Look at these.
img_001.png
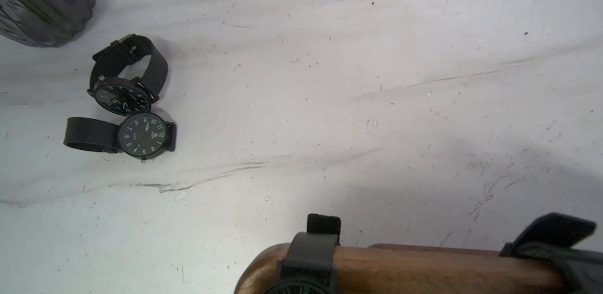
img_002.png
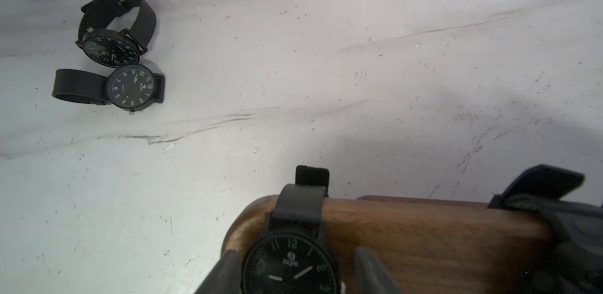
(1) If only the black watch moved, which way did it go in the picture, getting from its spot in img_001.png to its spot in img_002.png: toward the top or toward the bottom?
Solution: toward the top
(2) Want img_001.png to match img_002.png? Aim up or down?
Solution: down
